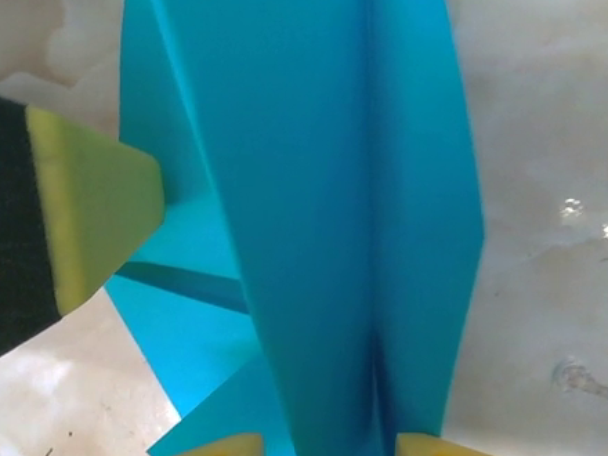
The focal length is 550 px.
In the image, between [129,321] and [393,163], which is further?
[129,321]

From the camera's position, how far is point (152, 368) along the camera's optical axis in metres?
0.133

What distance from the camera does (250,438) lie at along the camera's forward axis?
0.279 feet

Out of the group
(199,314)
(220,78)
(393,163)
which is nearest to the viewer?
(220,78)

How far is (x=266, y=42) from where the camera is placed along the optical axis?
3.23 inches

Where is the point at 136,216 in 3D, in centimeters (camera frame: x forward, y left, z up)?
(9.9, 3.0, 0.2)

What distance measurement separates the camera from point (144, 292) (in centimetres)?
13.0

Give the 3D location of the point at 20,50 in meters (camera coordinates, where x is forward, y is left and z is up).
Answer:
(0.143, 0.072, 0.045)

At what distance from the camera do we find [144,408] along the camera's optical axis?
0.139 m

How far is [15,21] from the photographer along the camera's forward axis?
14.3cm

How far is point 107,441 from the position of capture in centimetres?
14.4

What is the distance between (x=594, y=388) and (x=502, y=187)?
46 mm

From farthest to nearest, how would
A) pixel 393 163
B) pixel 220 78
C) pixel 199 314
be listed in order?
pixel 199 314, pixel 393 163, pixel 220 78

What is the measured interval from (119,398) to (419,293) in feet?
0.278

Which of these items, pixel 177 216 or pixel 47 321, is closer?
pixel 47 321

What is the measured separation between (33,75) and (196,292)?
0.071 m

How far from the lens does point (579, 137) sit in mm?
105

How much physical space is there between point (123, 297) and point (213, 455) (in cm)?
6.3

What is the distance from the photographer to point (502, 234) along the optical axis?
0.363 ft

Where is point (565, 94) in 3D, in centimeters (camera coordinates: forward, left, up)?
(10.6, -5.2, 2.6)

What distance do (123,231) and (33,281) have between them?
0.019 m

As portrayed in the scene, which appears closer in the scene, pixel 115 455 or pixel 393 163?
pixel 393 163
